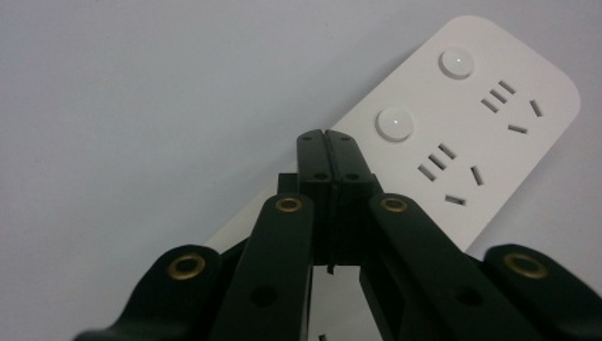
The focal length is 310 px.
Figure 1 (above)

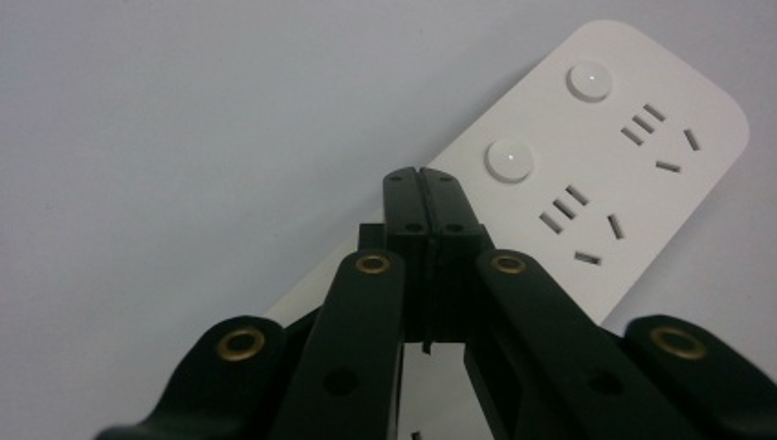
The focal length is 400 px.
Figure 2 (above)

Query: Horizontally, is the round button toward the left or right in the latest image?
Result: Right.
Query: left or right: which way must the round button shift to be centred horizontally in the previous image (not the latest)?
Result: Left.
